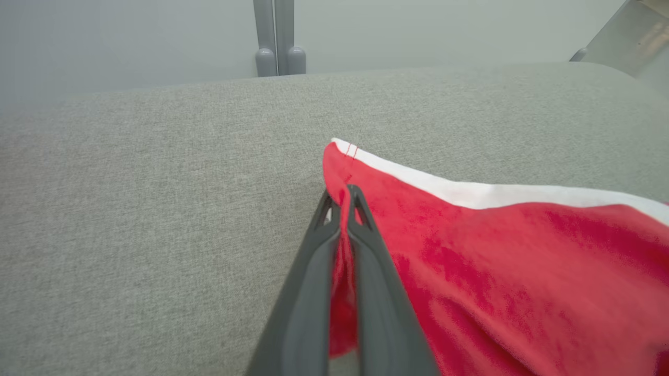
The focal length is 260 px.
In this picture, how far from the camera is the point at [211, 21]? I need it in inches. 17.7 inches
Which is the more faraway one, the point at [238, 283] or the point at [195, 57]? the point at [195, 57]
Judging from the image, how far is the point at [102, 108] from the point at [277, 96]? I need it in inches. 6.0 inches
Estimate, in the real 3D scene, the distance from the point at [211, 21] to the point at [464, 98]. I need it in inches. 17.6 inches
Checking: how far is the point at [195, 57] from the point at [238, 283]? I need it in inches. 20.0 inches
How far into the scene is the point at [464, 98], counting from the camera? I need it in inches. 11.0 inches
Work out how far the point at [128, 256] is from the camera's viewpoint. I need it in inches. 5.6 inches
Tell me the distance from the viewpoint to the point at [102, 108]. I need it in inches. 8.4 inches
